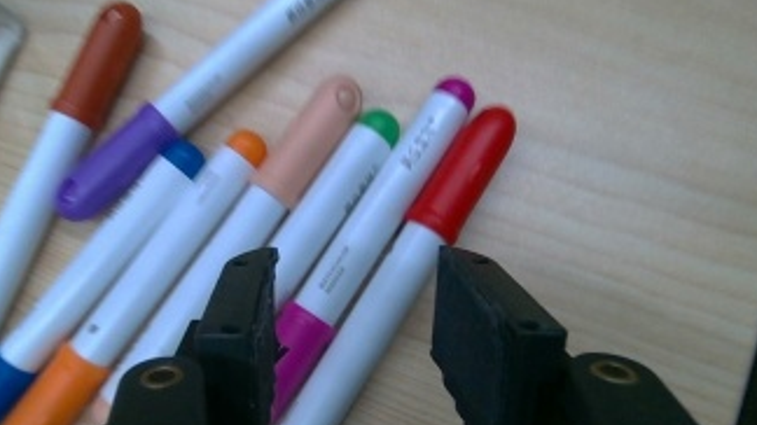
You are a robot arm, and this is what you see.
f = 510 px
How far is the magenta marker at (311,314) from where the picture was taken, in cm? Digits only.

15.3

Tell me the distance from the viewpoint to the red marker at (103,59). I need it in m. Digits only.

0.175

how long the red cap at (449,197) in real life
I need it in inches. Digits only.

1.7

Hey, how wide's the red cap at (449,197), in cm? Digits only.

1.5

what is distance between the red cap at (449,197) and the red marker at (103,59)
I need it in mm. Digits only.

126

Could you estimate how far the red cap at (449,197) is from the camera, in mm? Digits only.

155

